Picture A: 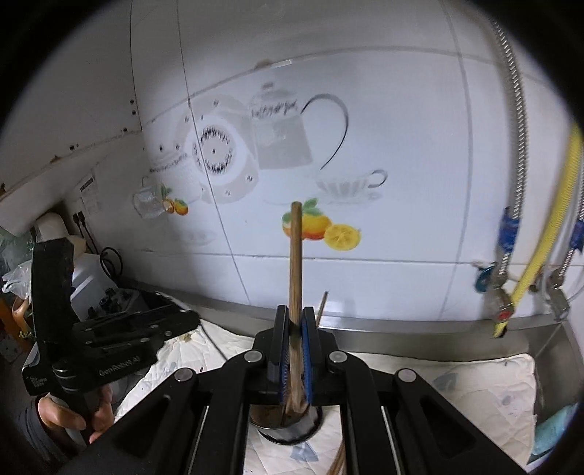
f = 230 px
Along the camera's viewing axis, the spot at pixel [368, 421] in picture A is 1.9 in out.
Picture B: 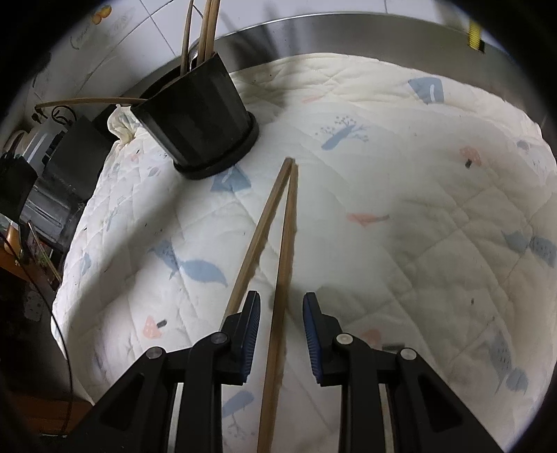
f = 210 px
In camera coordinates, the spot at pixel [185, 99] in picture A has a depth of 9.1 in.
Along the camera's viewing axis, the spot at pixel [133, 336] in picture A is 5.0 in out.
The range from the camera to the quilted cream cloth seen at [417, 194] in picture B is 5.6 in.
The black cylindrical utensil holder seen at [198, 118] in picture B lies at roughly 6.3 in from the camera.
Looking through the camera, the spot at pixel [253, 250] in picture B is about 6.4 in away.
